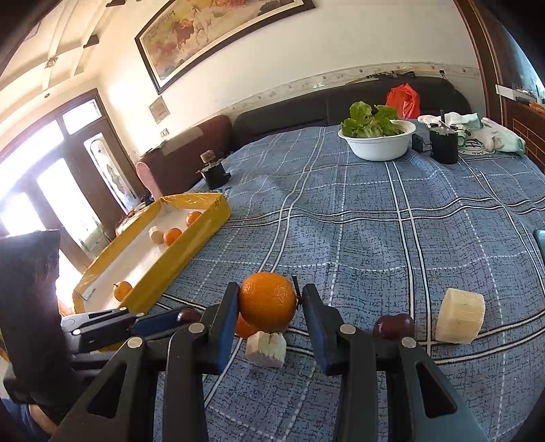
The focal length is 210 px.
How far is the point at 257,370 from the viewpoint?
139 millimetres

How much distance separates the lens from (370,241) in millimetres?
199

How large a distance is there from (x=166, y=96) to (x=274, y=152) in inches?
86.90

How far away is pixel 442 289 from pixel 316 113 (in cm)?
147.5

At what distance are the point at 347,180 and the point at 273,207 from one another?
12.4 centimetres

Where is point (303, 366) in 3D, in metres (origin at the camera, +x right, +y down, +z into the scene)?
(0.025, 0.097, 0.131)

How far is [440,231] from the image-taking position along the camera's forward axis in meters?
0.164

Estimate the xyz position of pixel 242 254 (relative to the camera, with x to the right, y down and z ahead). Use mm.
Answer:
(-33, 24, 262)

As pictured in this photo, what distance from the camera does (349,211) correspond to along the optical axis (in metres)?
0.246

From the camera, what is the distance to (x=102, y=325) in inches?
4.52

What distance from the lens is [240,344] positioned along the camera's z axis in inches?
6.40

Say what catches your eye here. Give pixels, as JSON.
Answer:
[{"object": "black cup", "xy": [443, 145]}, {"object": "bigger white chunk", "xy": [460, 316]}]

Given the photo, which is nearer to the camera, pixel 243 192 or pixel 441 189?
pixel 441 189

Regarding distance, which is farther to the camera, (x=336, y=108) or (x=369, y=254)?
(x=336, y=108)

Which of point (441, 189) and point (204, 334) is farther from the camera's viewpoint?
point (441, 189)

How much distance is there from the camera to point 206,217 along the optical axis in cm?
31.0

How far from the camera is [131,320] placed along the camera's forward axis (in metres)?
0.134

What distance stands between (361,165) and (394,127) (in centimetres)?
11.0
